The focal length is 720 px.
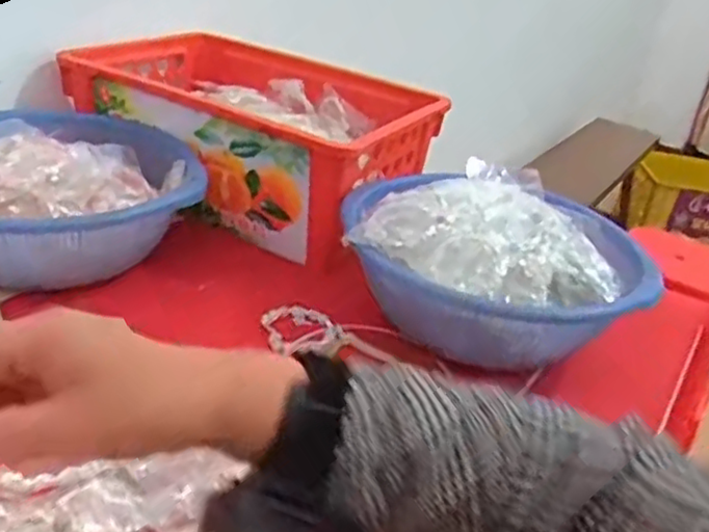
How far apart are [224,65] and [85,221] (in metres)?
0.377

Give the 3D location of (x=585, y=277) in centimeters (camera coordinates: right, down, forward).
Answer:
(18.4, 1.0, 56.9)

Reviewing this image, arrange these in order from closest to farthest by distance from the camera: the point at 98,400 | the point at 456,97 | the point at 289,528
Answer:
the point at 98,400
the point at 289,528
the point at 456,97

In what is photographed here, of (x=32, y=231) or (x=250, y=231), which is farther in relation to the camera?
(x=250, y=231)

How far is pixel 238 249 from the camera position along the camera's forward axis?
0.712 metres

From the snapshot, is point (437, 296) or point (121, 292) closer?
point (437, 296)

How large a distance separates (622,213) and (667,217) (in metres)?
0.145

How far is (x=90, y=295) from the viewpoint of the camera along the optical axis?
610 millimetres

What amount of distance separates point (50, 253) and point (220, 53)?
1.325 ft

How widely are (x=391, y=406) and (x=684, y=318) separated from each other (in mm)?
588

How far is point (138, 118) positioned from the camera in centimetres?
73.1

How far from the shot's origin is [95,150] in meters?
0.630

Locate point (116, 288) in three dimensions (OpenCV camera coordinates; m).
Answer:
(-0.207, 0.020, 0.625)

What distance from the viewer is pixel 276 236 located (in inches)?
27.90

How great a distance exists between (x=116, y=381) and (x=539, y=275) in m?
0.365

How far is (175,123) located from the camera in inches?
28.20

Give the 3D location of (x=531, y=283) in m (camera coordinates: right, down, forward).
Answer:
(0.138, 0.013, 0.556)

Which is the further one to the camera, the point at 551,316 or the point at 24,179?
the point at 24,179

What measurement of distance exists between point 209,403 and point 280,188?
41.4 centimetres

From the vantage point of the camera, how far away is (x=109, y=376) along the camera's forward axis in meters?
0.288

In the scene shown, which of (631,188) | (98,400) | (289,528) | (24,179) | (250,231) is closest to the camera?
(98,400)

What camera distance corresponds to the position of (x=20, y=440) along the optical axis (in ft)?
0.947

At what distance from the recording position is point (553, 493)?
1.050 ft
